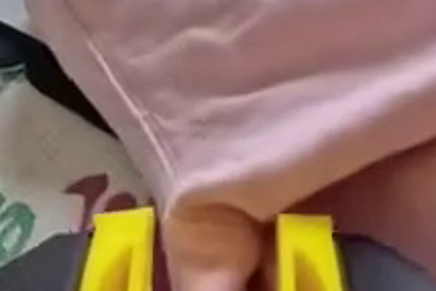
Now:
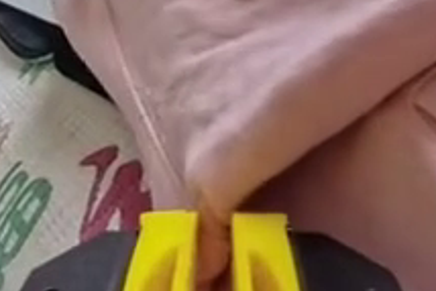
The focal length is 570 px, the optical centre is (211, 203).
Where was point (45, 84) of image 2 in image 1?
[15, 97]
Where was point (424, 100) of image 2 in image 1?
out of view
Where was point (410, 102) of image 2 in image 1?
out of view
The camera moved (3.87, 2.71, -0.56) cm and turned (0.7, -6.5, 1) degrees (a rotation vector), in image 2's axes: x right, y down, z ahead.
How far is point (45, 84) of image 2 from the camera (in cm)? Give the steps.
Same point in image 1: (15, 97)
Lens distortion: too large to triangulate
Depth ≈ 55.8 cm
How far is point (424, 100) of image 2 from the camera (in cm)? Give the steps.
Same point in image 1: out of view, so can't triangulate
Depth ≈ 20.1 cm
